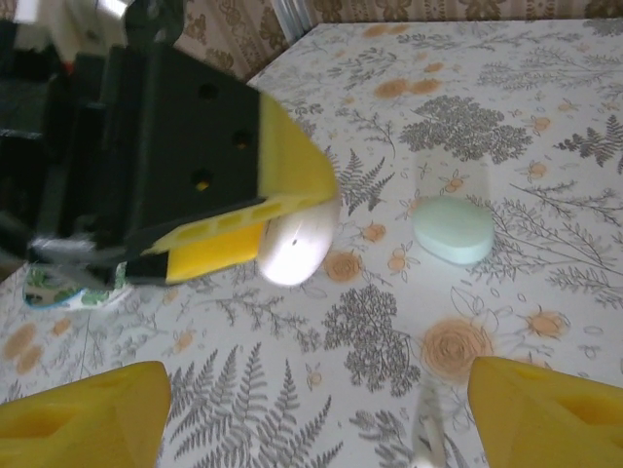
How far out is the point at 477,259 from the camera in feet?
0.854

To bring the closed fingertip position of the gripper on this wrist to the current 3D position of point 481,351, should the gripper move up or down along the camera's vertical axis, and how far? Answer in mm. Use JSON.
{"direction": "down", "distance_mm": 35}

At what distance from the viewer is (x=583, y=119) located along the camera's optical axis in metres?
0.314

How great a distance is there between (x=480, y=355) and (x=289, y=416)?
12.5cm

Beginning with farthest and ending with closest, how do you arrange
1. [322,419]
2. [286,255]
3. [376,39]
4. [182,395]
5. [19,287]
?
[376,39] > [19,287] > [182,395] > [322,419] > [286,255]

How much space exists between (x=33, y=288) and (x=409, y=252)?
1.145ft

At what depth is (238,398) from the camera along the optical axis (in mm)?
264

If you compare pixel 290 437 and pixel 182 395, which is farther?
pixel 182 395

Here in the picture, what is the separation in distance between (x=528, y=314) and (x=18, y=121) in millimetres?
257

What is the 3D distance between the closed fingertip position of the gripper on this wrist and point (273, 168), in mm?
59

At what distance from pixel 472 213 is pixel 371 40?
15.86 inches

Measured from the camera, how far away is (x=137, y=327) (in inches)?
13.66

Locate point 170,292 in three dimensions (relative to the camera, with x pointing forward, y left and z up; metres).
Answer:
(0.360, 0.136, -0.056)

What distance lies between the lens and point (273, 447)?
0.234 metres

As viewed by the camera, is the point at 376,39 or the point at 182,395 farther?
the point at 376,39

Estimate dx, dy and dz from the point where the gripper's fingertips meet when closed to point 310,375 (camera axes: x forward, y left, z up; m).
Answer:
(0.163, 0.004, -0.060)

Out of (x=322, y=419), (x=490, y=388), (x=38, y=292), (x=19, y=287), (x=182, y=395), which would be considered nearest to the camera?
(x=490, y=388)

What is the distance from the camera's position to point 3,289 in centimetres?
48.0

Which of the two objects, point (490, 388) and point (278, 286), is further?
point (278, 286)

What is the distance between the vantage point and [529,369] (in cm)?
8.2

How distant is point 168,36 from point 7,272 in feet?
1.869

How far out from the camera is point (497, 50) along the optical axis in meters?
0.426

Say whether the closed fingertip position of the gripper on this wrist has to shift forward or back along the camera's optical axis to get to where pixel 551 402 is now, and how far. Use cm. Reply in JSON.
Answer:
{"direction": "back", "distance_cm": 2.5}

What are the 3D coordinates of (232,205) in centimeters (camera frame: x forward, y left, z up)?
(10.6, 2.3, 0.8)

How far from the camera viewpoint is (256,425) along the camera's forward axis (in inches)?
9.74

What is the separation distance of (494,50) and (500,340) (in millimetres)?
352

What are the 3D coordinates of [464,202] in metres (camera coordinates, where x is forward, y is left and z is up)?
(0.271, -0.108, 0.022)
